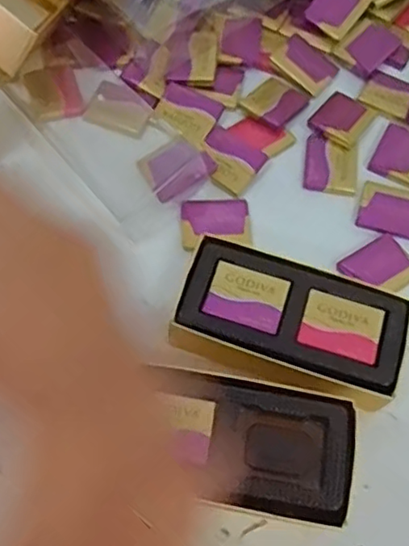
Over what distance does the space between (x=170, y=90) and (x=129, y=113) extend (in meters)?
0.032

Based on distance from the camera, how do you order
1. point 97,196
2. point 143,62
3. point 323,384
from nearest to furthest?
point 323,384
point 97,196
point 143,62

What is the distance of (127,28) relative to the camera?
416 millimetres

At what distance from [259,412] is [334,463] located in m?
0.041

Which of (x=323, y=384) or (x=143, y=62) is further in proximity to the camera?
(x=143, y=62)

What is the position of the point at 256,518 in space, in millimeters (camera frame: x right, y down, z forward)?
(25, 119, 278)

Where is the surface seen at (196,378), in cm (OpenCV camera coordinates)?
(-0.4, 5.0, 27.5)

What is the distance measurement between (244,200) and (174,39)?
0.424ft

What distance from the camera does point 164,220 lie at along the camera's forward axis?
35.7 cm

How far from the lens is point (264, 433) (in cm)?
27.3

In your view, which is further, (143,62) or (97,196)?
(143,62)

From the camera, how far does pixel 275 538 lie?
27.5cm

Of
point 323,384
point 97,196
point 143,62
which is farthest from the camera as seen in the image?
point 143,62

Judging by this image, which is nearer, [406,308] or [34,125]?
[406,308]

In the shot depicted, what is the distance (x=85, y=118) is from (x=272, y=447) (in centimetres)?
24.0

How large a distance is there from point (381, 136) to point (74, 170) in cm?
19.5

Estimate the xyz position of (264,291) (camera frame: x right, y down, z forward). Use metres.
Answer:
(0.030, 0.010, 0.305)

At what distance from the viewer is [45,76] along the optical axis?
401mm

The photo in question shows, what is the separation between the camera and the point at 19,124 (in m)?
0.389

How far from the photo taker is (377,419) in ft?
1.002

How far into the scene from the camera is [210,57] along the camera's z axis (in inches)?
15.99

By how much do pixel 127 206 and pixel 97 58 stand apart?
11.6cm

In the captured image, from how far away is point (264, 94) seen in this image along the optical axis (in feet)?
1.318
